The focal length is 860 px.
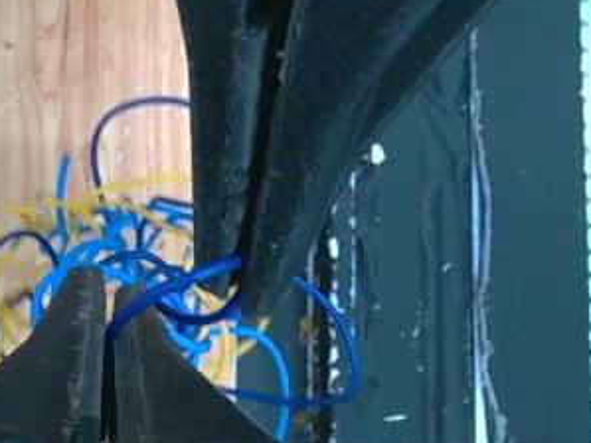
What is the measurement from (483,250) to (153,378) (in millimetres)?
287

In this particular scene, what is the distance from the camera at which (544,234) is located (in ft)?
1.260

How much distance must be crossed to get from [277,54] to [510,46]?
0.302 meters

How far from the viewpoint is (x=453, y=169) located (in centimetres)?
37.0

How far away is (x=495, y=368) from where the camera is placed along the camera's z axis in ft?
1.219

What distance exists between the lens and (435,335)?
14.33 inches

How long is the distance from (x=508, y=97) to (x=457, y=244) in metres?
0.066

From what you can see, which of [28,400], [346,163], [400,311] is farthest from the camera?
[400,311]

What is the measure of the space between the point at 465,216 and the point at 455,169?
2.0 centimetres

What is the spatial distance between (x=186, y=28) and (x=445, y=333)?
28.6cm

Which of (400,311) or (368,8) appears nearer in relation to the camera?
(368,8)

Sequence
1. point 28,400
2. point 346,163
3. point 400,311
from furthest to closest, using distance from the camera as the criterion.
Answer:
point 400,311 → point 346,163 → point 28,400

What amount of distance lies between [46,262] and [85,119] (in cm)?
5.5

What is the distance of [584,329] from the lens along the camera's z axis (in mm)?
389

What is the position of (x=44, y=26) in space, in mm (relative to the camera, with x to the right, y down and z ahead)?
(-92, -72, 303)

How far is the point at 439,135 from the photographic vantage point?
36.8 cm

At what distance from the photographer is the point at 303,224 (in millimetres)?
111

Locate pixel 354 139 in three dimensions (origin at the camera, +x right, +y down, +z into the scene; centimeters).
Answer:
(0.7, -1.1, 11.6)

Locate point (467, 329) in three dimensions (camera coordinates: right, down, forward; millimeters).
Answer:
(67, 43, 370)

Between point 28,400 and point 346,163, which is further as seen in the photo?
point 346,163

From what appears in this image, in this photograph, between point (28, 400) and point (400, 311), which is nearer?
point (28, 400)

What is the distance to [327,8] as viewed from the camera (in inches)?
3.48

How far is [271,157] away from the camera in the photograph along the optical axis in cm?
10.3
